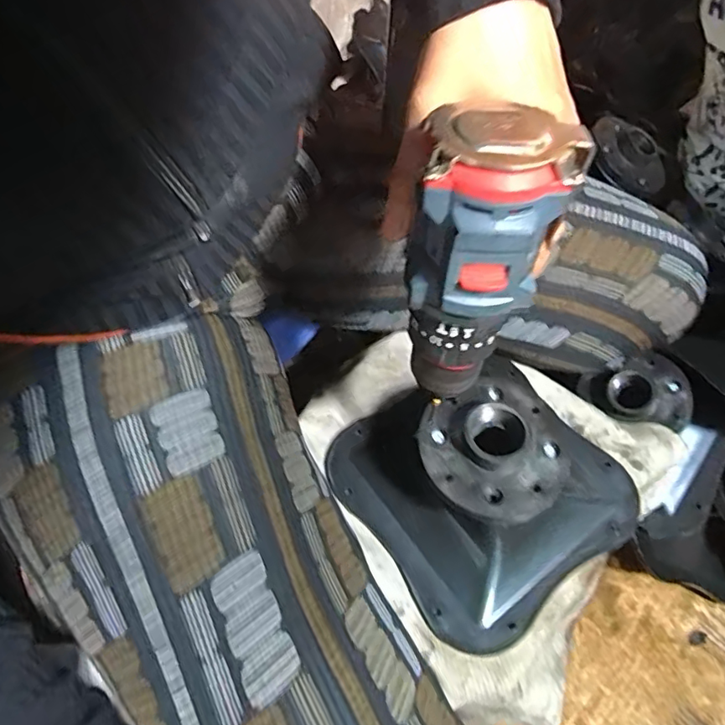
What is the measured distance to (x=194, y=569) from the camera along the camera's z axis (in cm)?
28.1

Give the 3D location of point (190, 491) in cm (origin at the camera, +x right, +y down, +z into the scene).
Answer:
(-9.4, 7.0, 30.3)

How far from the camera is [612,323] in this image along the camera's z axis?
16.61 inches

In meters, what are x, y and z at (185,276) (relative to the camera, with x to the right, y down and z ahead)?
(-0.102, -0.050, 0.312)

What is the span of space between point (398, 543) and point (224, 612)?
15.9 cm

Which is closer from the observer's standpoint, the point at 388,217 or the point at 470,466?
the point at 388,217

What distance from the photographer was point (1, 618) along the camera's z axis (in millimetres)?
323

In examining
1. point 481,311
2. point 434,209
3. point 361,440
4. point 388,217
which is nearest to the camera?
point 434,209

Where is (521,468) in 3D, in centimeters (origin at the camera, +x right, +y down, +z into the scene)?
(10.2, 6.7, 35.5)

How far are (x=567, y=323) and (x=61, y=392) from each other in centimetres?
35.8

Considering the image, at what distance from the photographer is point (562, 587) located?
38.6 centimetres

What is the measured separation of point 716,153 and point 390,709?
25.50 inches

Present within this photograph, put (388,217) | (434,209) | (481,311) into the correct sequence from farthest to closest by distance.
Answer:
(388,217)
(481,311)
(434,209)

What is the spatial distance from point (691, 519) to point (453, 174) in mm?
493

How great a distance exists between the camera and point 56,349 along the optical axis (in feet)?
1.10

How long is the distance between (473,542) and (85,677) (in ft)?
0.93

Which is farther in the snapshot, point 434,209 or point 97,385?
point 97,385

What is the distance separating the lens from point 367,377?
18.90 inches

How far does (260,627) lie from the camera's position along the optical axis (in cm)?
27.1

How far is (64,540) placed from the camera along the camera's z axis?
0.993 feet

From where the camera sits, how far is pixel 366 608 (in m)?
0.31

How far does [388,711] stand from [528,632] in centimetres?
13.5
